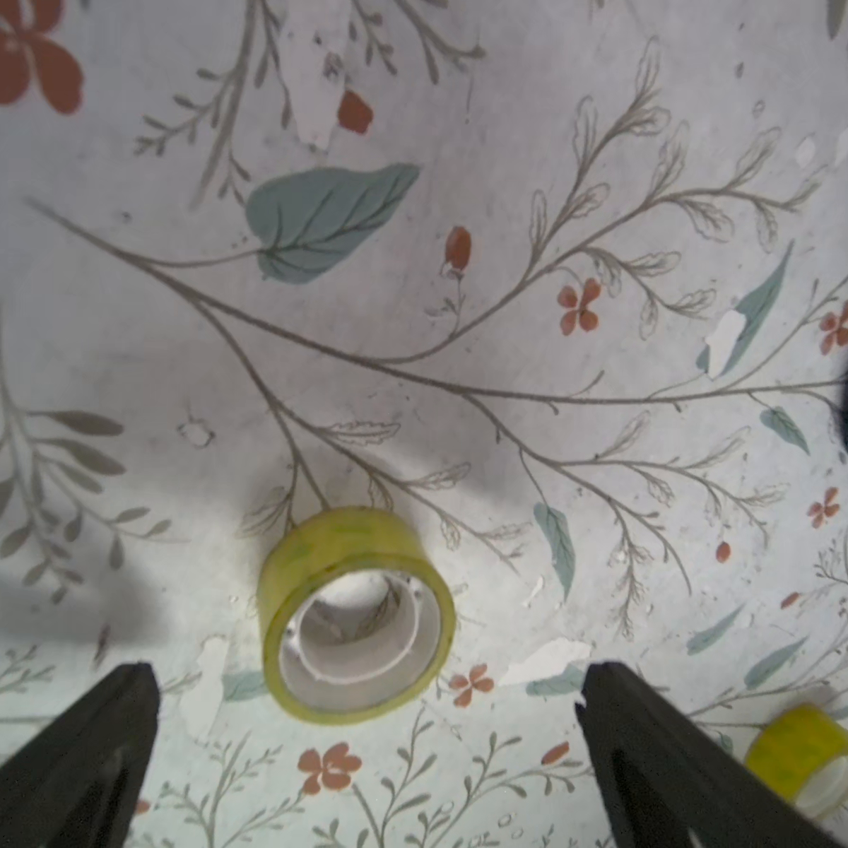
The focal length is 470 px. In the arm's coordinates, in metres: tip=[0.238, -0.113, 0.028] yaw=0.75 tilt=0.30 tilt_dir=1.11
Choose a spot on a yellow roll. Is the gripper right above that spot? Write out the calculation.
Yellow roll: pixel (357, 613)
Where the gripper would land: (355, 601)
Gap right in the image ~ 0.000 m
Gap up in the image ~ -0.004 m
Image right, in the arm's axes = (cos(yaw), sin(yaw)) = (cos(0.75), sin(0.75)) = (0.732, 0.682)
Image up, in the arm's axes = (-sin(yaw), cos(yaw)) = (-0.682, 0.732)
Move = gap right * image right + gap up * image up = 0.000 * (0.732, 0.682) + (-0.004) * (-0.682, 0.732) = (0.003, -0.003) m
Target = tip + move = (0.238, -0.113) + (0.003, -0.003) = (0.241, -0.116) m
Distance to move = sqrt(0.003**2 + (-0.003)**2) = 0.004 m
Lined up (within 0.02 m)? 0.004 < 0.02, so yes
